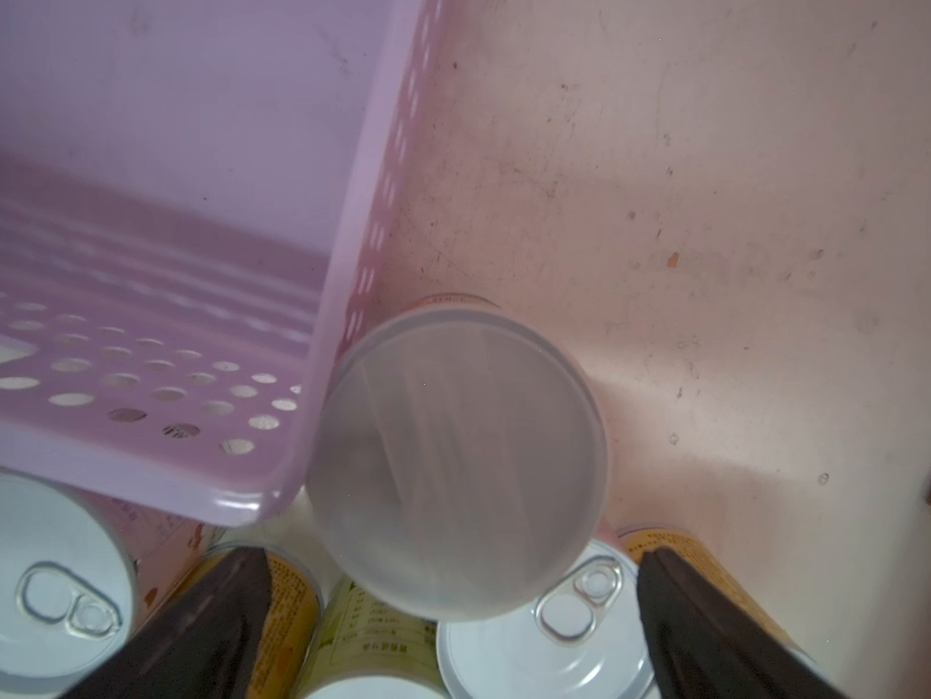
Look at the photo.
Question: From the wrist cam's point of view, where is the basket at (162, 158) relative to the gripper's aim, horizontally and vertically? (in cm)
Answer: left 12.6 cm, up 8.1 cm

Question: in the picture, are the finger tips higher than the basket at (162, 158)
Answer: no

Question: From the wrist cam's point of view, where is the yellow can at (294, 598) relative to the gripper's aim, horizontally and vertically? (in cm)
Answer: left 7.8 cm, down 8.7 cm

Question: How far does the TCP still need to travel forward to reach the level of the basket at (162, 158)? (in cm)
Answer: 11.4 cm

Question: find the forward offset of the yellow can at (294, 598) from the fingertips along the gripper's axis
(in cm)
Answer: 4.9 cm

